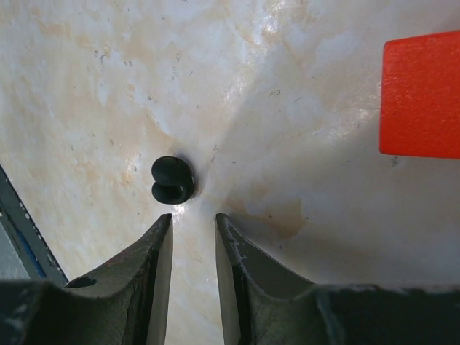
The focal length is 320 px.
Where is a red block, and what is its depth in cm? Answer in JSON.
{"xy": [446, 86], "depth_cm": 6.1}
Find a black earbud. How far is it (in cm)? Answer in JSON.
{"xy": [172, 172], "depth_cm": 15.2}
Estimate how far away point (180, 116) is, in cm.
15.1
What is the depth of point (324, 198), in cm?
11.2
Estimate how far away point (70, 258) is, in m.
0.324
